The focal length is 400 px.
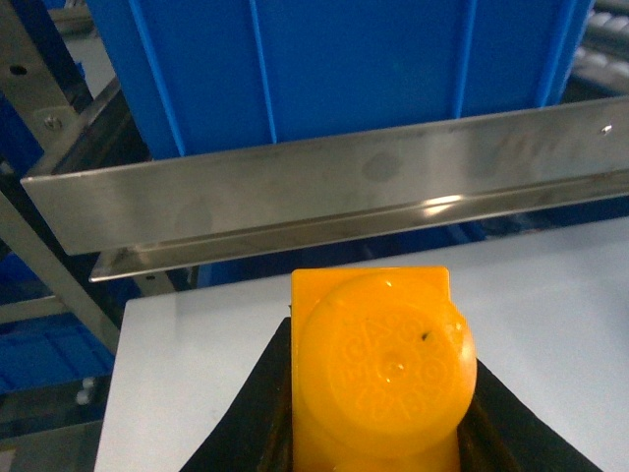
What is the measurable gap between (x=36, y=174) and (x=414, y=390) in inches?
12.49

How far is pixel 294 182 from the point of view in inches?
11.73

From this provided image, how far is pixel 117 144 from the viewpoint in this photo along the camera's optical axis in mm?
370

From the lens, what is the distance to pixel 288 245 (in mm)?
343

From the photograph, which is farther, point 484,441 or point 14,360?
point 14,360

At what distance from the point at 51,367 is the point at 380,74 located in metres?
0.90

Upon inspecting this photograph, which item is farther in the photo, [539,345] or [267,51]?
[539,345]

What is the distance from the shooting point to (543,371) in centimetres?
34.5

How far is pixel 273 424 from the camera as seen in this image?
0.207 ft

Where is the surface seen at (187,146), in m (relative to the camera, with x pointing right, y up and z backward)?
(-0.097, 0.069, -0.278)

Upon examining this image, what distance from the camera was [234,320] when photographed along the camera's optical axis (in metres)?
0.39

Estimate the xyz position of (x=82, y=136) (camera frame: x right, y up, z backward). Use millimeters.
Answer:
(-206, 91, -335)

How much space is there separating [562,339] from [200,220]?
13.12 inches

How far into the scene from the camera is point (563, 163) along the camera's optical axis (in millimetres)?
329

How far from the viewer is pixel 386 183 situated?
311 millimetres

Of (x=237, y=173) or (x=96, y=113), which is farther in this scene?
(x=96, y=113)

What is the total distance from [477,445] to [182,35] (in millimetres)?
258

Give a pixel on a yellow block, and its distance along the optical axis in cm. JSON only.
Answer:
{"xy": [377, 379], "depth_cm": 6.4}
